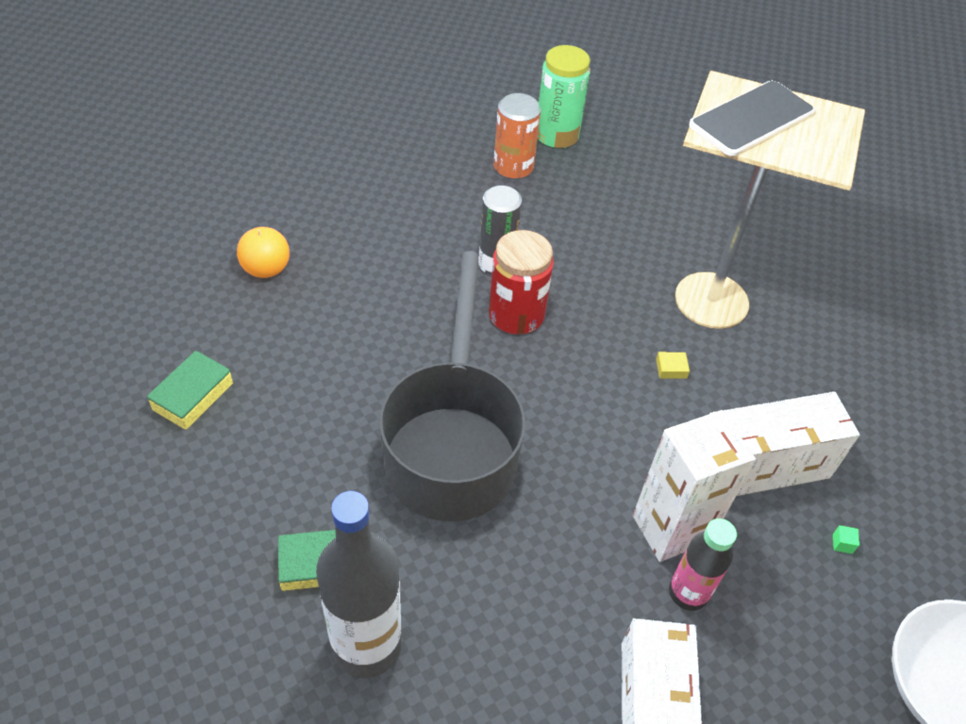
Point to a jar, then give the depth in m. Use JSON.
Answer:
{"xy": [520, 282], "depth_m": 1.191}

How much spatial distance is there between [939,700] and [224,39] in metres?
1.528

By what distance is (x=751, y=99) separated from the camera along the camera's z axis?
3.631ft

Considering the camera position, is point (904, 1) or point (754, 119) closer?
point (754, 119)

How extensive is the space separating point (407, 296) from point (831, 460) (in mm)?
608

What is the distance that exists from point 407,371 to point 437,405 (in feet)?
0.255

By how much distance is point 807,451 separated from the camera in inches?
42.71

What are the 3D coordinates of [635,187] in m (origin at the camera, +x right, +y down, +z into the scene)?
(0.247, -0.284, 1.487)

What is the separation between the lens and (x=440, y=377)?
1.138 meters

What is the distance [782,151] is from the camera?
106.1 centimetres

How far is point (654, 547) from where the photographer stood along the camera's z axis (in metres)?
1.077

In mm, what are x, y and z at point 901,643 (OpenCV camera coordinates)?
(458, 308, 1002)

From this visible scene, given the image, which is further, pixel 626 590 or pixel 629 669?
pixel 626 590

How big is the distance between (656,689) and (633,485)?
28.6cm

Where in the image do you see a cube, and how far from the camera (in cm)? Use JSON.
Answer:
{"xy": [845, 539], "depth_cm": 108.3}

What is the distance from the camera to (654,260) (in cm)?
138.5

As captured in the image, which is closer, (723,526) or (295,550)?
(723,526)

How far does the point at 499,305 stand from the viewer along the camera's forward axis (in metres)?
1.244

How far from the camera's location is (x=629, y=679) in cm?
94.2
